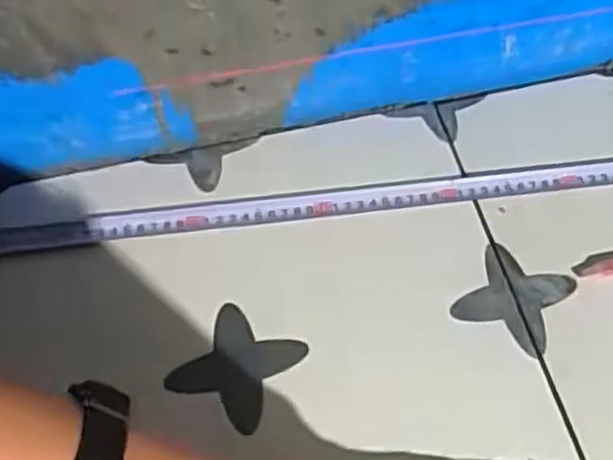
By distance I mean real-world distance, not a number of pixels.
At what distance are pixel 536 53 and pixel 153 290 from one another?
374mm

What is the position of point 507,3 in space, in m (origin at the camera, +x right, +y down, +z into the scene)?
(0.162, -0.182, 0.581)

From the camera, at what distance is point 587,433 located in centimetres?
47.4

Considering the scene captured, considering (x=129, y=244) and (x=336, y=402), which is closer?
(x=336, y=402)

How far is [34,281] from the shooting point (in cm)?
57.7

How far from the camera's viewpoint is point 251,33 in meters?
0.56

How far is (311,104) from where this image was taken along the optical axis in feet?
2.06

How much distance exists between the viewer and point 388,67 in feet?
2.00

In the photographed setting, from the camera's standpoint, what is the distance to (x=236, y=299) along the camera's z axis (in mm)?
552

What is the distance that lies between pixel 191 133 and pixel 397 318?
236 mm

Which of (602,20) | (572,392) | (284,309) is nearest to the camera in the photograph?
(572,392)

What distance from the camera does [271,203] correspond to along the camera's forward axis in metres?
0.59

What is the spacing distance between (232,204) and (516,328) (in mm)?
237

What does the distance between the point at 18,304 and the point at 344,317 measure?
23.4 centimetres

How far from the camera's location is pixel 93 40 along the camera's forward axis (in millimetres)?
544

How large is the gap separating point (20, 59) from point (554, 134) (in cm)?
42.5

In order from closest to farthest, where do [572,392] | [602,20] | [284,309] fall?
[572,392]
[284,309]
[602,20]

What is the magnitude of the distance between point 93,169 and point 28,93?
3.37 inches

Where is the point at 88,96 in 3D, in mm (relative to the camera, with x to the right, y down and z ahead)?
(-162, -101, 588)

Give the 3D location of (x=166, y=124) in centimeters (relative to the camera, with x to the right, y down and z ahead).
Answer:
(-11.1, -8.6, 62.0)

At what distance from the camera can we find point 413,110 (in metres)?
0.64

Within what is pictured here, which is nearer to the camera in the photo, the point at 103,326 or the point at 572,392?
the point at 572,392

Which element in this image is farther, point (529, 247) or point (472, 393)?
point (529, 247)
